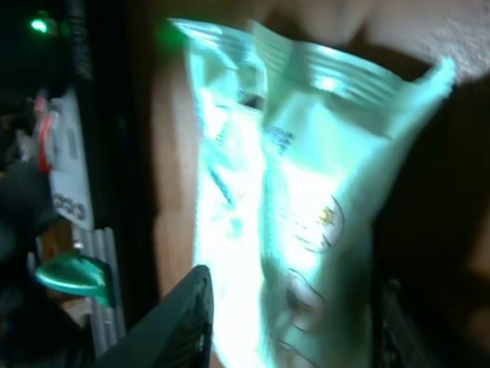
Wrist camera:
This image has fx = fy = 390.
Sideways distance, fingertips to the pale green wipes pack seen at 312,118 (cm)?

right by 0.6

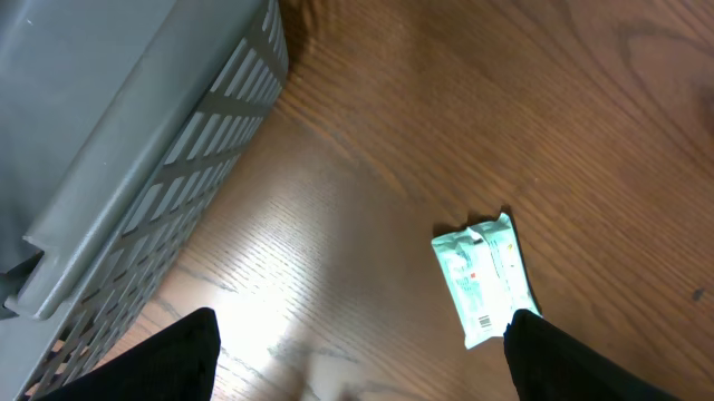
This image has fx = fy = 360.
Sideways distance, fingertips to the grey basket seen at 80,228 (cm)?

left by 8.6

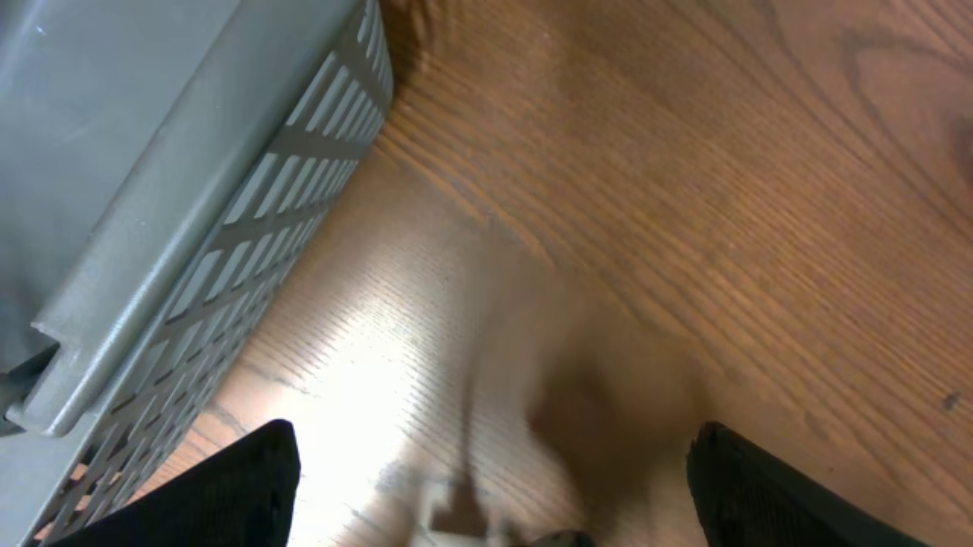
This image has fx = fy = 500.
Sideways distance, fingertips to the grey basket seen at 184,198 (cm)?

left by 6.8

